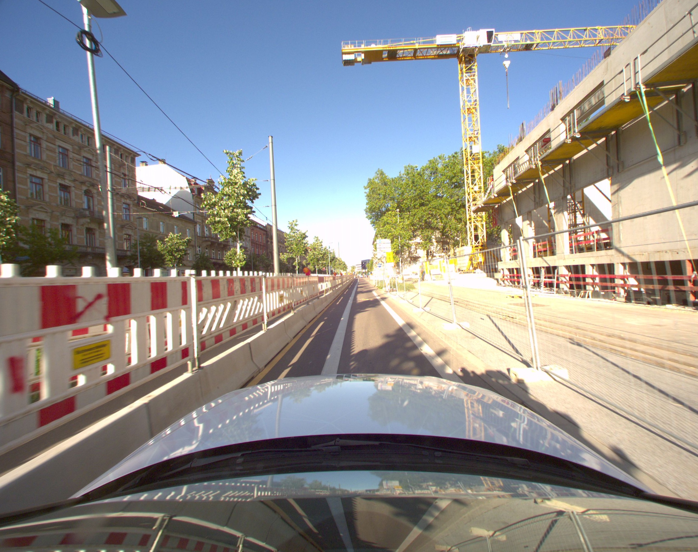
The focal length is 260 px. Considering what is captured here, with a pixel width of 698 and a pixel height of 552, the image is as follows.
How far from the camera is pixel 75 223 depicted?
89.7 ft

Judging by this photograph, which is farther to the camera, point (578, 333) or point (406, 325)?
point (406, 325)

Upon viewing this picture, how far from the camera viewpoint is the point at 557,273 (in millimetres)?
16735

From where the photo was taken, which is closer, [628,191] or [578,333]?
[578,333]

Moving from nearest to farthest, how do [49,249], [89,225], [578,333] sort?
[578,333]
[49,249]
[89,225]

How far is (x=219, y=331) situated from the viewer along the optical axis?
3.44 metres

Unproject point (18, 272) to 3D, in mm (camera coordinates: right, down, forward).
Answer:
(-29070, -149, 22671)

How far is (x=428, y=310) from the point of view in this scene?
10.7m

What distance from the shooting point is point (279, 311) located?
20.0 feet

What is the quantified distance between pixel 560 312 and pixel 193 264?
45259mm

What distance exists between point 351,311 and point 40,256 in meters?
26.2

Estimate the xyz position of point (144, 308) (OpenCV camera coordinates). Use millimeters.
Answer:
(-1836, 296, 2292)

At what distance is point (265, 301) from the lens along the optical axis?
17.0ft

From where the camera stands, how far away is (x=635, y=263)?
40.3ft

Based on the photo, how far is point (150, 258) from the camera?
1188 inches

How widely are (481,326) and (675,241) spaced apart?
31.2 feet

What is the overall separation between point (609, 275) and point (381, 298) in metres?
12.7

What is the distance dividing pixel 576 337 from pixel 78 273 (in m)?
39.9

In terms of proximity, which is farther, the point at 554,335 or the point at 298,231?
the point at 298,231

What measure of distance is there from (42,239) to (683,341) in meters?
33.1

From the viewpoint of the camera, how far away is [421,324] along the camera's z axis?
8099mm

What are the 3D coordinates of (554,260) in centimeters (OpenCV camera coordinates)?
(1322, -93, 1723)

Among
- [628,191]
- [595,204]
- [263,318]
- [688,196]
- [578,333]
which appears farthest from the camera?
[595,204]
